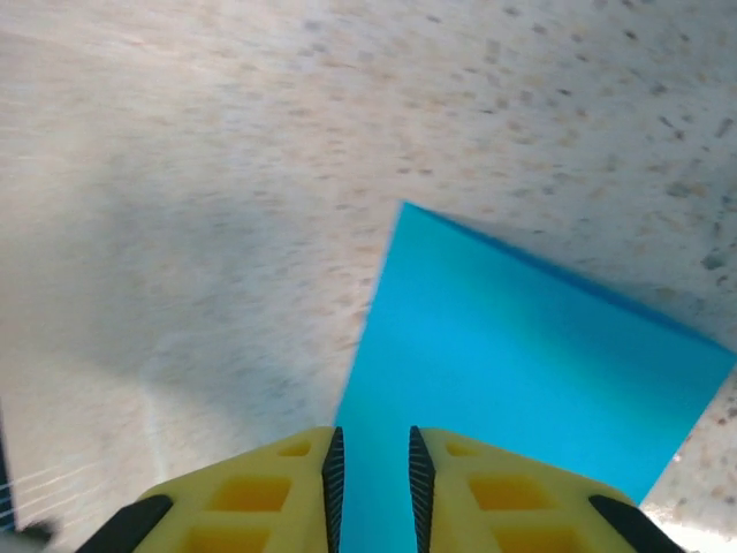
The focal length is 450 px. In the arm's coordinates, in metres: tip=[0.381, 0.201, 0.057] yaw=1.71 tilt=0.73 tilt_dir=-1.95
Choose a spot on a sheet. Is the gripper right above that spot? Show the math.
Sheet: at (518, 370)
Spot straight below the gripper: (485, 378)
Offset right in the picture ≈ 0.011 m
Offset up in the picture ≈ 0.005 m
Picture right, in the arm's axes = (cos(yaw), sin(yaw)) = (cos(1.71), sin(1.71)) = (-0.139, 0.990)
Picture up, in the arm's axes = (-sin(yaw), cos(yaw)) = (-0.990, -0.139)
Move = offset right · picture right + offset up · picture up = 0.011 · (-0.139, 0.990) + 0.005 · (-0.990, -0.139) = (-0.006, 0.010) m
New position = tip + move = (0.381, 0.201) + (-0.006, 0.010) = (0.375, 0.211) m
Distance to move = √((-0.006)² + 0.010²) = 0.012 m
Lined up (within 0.02 m)? 0.012 < 0.02, so yes
